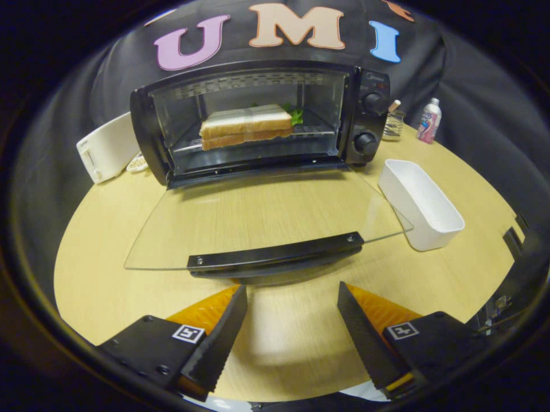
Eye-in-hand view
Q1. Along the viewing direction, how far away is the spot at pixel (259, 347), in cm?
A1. 11.8 centimeters

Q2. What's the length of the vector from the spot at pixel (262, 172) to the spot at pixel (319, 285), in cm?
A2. 18.5 centimeters

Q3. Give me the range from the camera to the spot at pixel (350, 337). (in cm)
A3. 11.5 centimeters

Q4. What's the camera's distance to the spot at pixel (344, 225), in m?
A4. 0.211 meters

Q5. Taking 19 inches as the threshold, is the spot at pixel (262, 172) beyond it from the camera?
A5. No

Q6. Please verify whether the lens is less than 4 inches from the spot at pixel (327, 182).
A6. No

